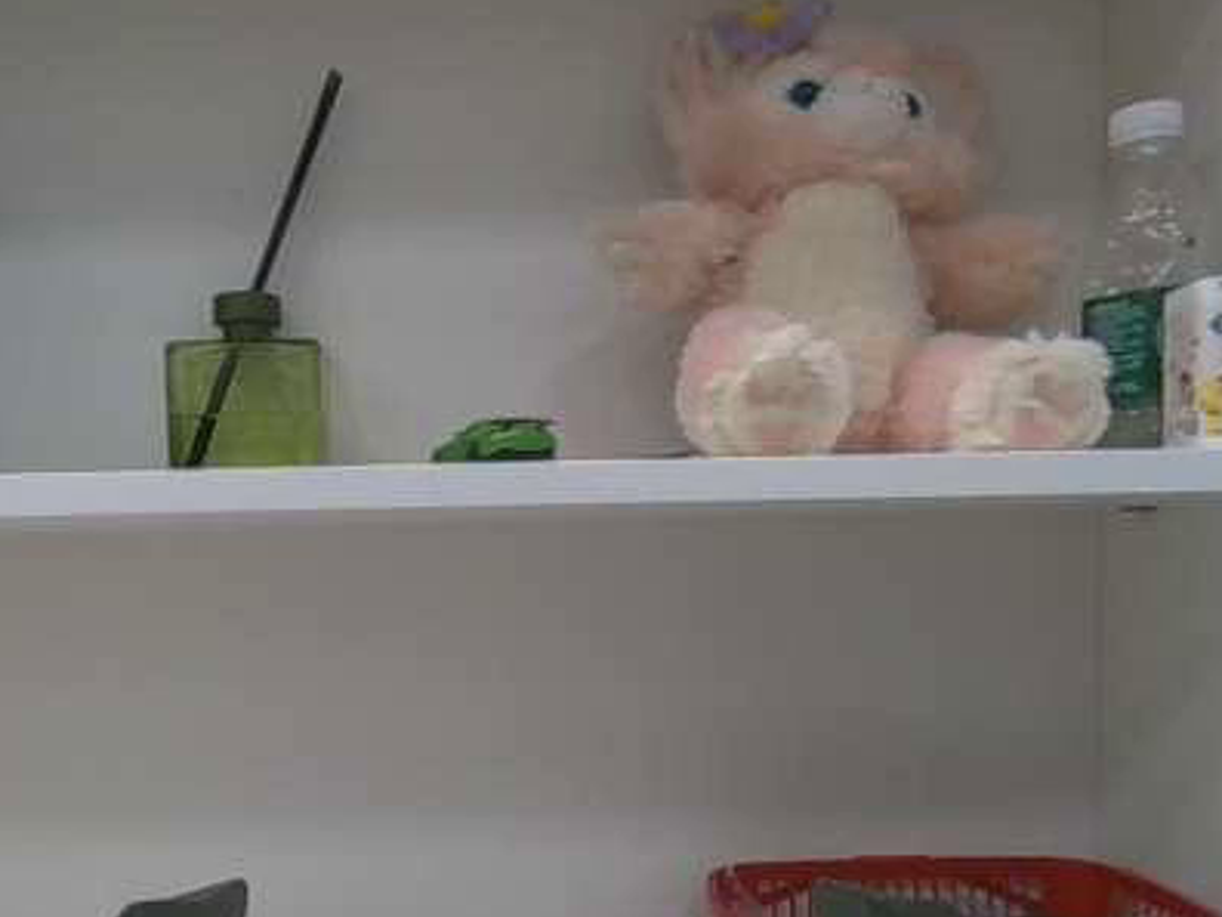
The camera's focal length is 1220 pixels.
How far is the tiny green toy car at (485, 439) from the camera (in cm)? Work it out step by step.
True size ≈ 4.9 cm
Opposite edges: (448, 439), (553, 439)
Size in the image = 553 - 448 = 105 px
Depth = focal length × true size / size in the image = 1220 × 4.9 / 105 = 56.9 cm
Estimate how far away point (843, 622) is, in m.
0.74
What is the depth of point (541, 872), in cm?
74.7
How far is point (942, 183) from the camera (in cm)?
63.8
